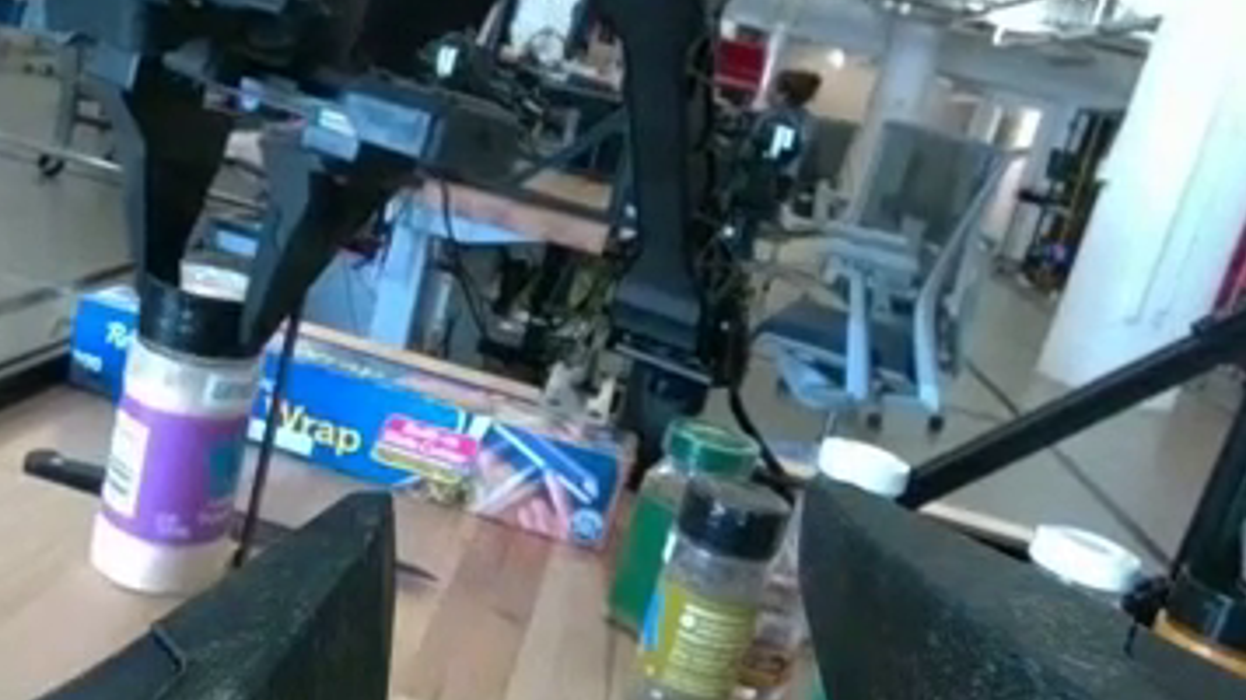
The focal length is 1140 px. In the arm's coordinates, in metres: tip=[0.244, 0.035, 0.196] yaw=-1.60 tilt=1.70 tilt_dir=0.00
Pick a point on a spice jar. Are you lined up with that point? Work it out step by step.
Spice jar: pixel (729, 533)
Going straight down, the gripper lands: below the picture
Gap right in the picture ≈ 0.116 m
Gap up in the picture ≈ 0.327 m
Picture right, in the arm's axes = (cos(yaw), sin(yaw)) = (cos(-1.60), sin(-1.60)) = (-0.029, -1.000)
Picture up, in the arm's axes = (-sin(yaw), cos(yaw)) = (1.000, -0.029)
Move = gap right × picture right + gap up × picture up = 0.116 × (-0.029, -1.000) + 0.327 × (1.000, -0.029) = (0.324, -0.125) m
Goal = tip + move = (0.244, 0.035) + (0.324, -0.125) = (0.568, -0.090) m
Length of the move = √(0.324² + (-0.125)²) = 0.347 m
Lined up (within 0.02 m)? 0.347 ≥ 0.02, so no
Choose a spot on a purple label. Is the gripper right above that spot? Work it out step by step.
Purple label: pixel (176, 453)
Going straight down, the gripper lands: below the picture
Gap right in the picture ≈ -0.096 m
Gap up in the picture ≈ 0.277 m
Picture right, in the arm's axes = (cos(yaw), sin(yaw)) = (cos(-1.60), sin(-1.60)) = (-0.029, -1.000)
Picture up, in the arm's axes = (-sin(yaw), cos(yaw)) = (1.000, -0.029)
Move = gap right × picture right + gap up × picture up = -0.096 × (-0.029, -1.000) + 0.277 × (1.000, -0.029) = (0.280, 0.088) m
Goal = tip + move = (0.244, 0.035) + (0.280, 0.088) = (0.524, 0.123) m
Length of the move = √(0.280² + 0.088²) = 0.294 m
Lined up (within 0.02 m)? 0.294 ≥ 0.02, so no
